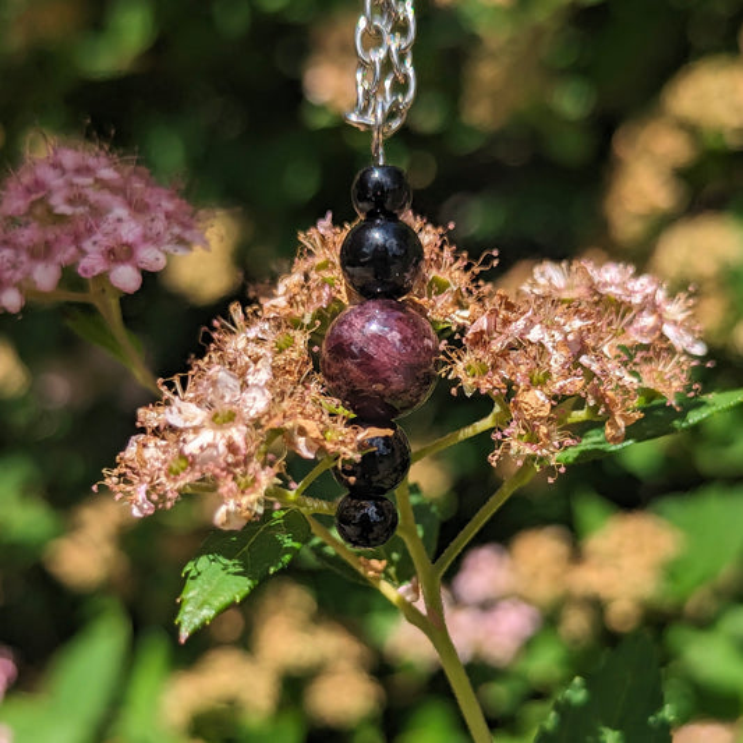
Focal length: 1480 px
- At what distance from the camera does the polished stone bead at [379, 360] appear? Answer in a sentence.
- The distance from the camera to the polished stone bead at [379, 360] is 145 mm.
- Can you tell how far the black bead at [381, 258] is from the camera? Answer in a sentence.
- The black bead at [381, 258] has a depth from the camera of 150 mm.
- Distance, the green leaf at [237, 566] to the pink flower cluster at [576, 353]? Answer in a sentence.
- The actual distance between the green leaf at [237, 566] and the pink flower cluster at [576, 353] is close to 41 mm.
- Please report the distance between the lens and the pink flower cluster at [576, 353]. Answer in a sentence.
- The pink flower cluster at [576, 353] appears at a camera distance of 154 mm.
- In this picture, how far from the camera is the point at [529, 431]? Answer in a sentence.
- Measured from the camera, the point at [529, 431] is 153 mm away.
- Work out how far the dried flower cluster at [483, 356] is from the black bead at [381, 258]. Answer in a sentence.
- The estimated distance from the black bead at [381, 258] to the dried flower cluster at [483, 356] is 15 mm.
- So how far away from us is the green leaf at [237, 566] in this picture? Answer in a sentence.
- In camera coordinates, the green leaf at [237, 566] has a depth of 147 mm.
